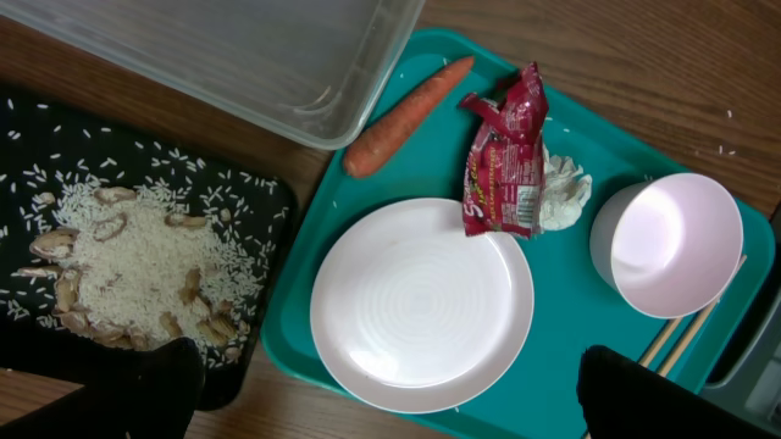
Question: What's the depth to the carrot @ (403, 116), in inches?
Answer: Roughly 11.6 in.

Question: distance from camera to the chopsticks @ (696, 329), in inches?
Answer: Roughly 15.1 in.

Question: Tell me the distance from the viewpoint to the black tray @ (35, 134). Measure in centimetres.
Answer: Roughly 28.4 cm.

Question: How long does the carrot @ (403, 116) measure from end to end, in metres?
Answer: Roughly 0.126 m.

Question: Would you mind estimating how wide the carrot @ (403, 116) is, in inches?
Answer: Roughly 0.9 in.

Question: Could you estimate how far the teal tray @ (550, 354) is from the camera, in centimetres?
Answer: Roughly 37.3 cm.

